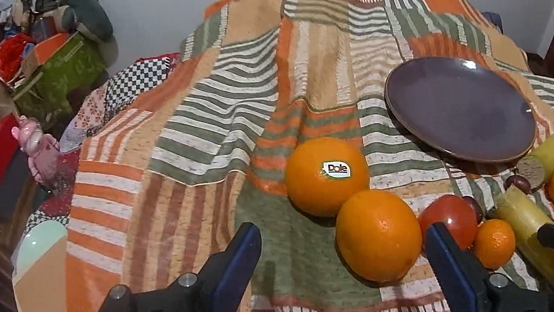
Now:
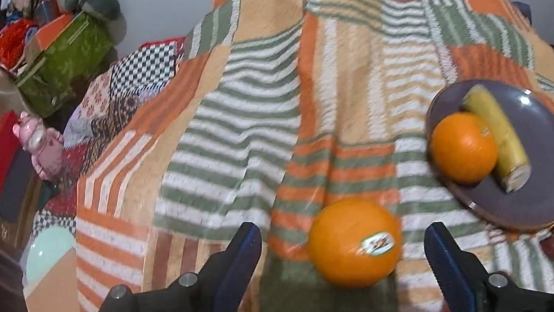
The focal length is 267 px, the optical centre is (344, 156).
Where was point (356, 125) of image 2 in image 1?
[326, 95]
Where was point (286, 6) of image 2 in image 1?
[266, 14]
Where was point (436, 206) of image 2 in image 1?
[396, 146]
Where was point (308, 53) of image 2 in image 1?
[285, 45]
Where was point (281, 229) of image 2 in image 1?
[259, 169]
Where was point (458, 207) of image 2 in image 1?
[417, 148]
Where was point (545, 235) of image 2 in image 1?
[508, 174]
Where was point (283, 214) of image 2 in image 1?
[261, 159]
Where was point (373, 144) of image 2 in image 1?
[339, 108]
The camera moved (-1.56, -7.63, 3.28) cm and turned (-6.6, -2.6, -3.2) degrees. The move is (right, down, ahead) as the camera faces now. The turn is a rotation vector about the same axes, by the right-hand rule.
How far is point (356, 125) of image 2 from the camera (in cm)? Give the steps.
Match in image 1: (326, 95)
Lens distortion: small
With the camera's turn undone = (326, 95) rotated by (6.6, 2.6, 3.2) degrees = (342, 61)
Disparity in y = 61 - 125 = -64 px
Pixels from centre = 61 - 156 = -95 px
Depth = (focal length * move down - pixels from centre * move ahead) / disparity = (267 * (-7.63) - (-95) * 3.28) / (-64) = (-2037.21 - (-311.6)) / (-64) = -1725.61 / (-64) = 27.0 cm
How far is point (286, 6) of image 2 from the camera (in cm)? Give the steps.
Match in image 1: (266, 14)
Lens distortion: too large to triangulate
Depth by eye: about 33.6 cm
